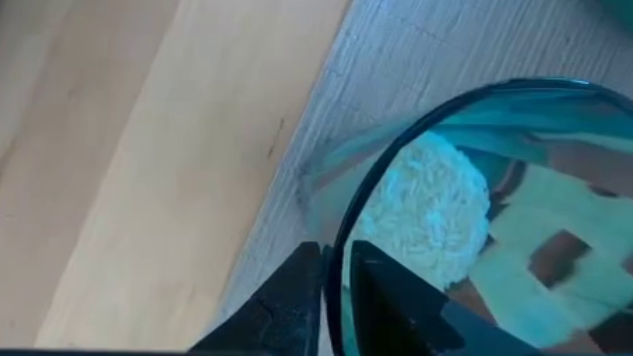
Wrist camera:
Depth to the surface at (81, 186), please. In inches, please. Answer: 9.2 inches
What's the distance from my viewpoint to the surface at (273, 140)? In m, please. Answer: 0.247 meters
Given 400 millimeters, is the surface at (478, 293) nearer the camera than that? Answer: yes
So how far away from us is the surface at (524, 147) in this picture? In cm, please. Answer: 15.5 centimeters
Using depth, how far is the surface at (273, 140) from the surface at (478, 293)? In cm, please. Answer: 13.0 centimeters
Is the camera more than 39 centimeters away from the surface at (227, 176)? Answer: no
